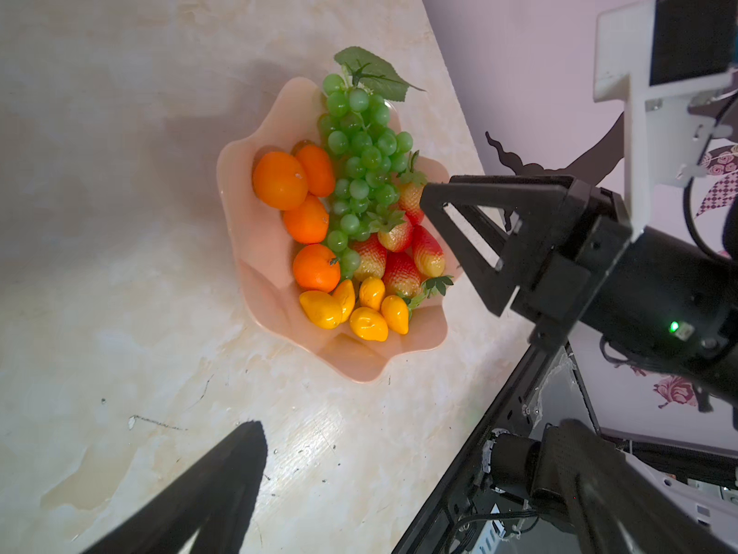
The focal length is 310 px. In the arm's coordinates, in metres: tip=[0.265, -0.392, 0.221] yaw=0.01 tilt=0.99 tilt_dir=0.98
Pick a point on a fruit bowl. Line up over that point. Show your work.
Fruit bowl: pixel (266, 249)
Going straight down, the gripper lands at: (235, 396)
Offset right in the image ≈ 0.000 m
Offset up in the image ≈ 0.105 m
Image right, in the arm's axes = (cos(yaw), sin(yaw)) = (cos(0.01), sin(0.01)) = (1.000, 0.010)
Image up, in the arm's axes = (-sin(yaw), cos(yaw)) = (-0.010, 1.000)
Move = offset right * image right + offset up * image up = 0.000 * (1.000, 0.010) + 0.105 * (-0.010, 1.000) = (-0.001, 0.105) m
New position = tip + move = (0.265, -0.392) + (-0.001, 0.105) = (0.264, -0.287) m
Length of the move = sqrt((-0.001)^2 + 0.105^2) = 0.105 m
Lined up already (within 0.02 m)? 0.105 >= 0.02, so no
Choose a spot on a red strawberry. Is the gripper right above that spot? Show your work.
Red strawberry: pixel (401, 280)
Going straight down, the gripper lands at: (235, 396)
Offset right in the image ≈ 0.128 m
Offset up in the image ≈ 0.100 m
Image right, in the arm's axes = (cos(yaw), sin(yaw)) = (cos(0.01), sin(0.01)) = (1.000, 0.010)
Image up, in the arm's axes = (-sin(yaw), cos(yaw)) = (-0.010, 1.000)
Move = offset right * image right + offset up * image up = 0.128 * (1.000, 0.010) + 0.100 * (-0.010, 1.000) = (0.127, 0.101) m
New position = tip + move = (0.265, -0.392) + (0.127, 0.101) = (0.392, -0.291) m
Length of the move = sqrt(0.127^2 + 0.101^2) = 0.162 m
Lined up (within 0.02 m)? 0.162 >= 0.02, so no
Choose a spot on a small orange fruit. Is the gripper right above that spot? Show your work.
Small orange fruit: pixel (278, 174)
Going straight down, the gripper lands at: (235, 396)
Offset right in the image ≈ -0.007 m, ignoring height (the point only appears right of the landing spot because of the viewpoint)
Offset up in the image ≈ 0.150 m
Image right, in the arm's axes = (cos(yaw), sin(yaw)) = (cos(0.01), sin(0.01)) = (1.000, 0.010)
Image up, in the arm's axes = (-sin(yaw), cos(yaw)) = (-0.010, 1.000)
Move = offset right * image right + offset up * image up = -0.007 * (1.000, 0.010) + 0.150 * (-0.010, 1.000) = (-0.009, 0.150) m
New position = tip + move = (0.265, -0.392) + (-0.009, 0.150) = (0.256, -0.242) m
Length of the move = sqrt((-0.009)^2 + 0.150^2) = 0.150 m
Lined up (within 0.02 m)? 0.150 >= 0.02, so no
